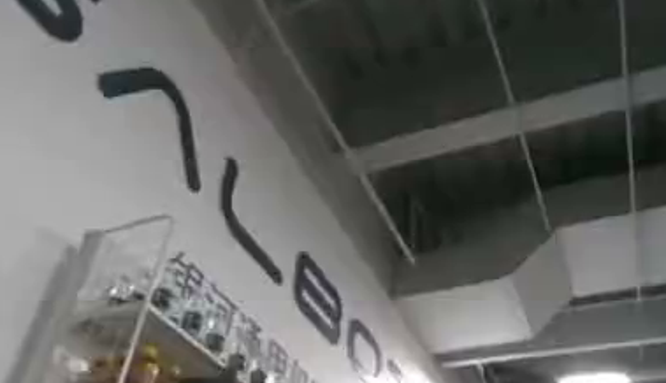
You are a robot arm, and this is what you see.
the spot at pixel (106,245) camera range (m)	1.52
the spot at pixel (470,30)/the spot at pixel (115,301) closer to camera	spot at pixel (115,301)
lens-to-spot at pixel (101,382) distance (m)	1.37
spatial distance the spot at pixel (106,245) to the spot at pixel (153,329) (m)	0.25
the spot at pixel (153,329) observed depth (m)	1.51
